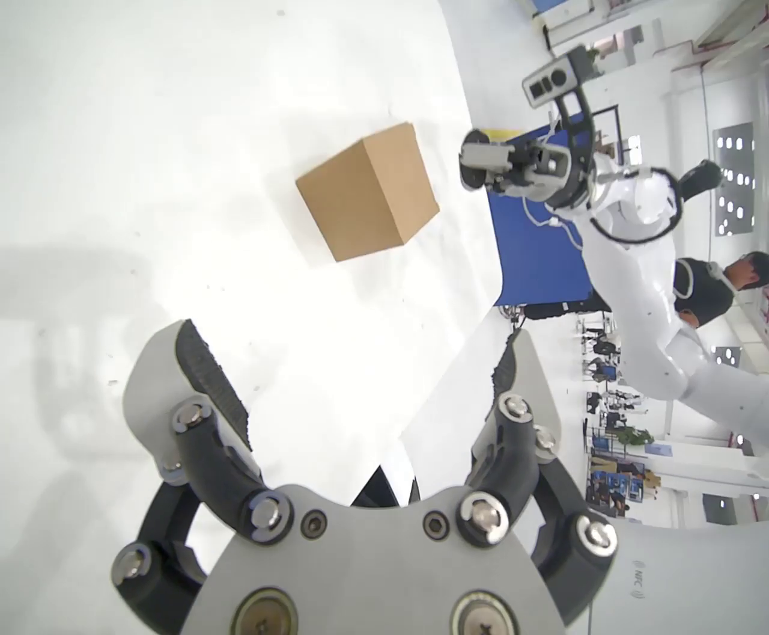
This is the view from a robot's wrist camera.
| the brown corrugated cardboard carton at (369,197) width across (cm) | 11 |
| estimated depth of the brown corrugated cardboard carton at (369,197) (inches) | 9 |
